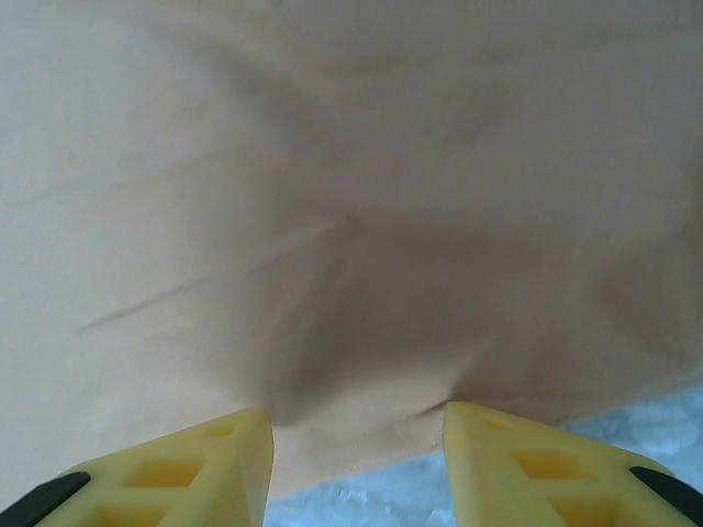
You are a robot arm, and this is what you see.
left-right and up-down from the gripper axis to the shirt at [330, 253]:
6mm to the left, 35mm up
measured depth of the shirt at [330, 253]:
90mm
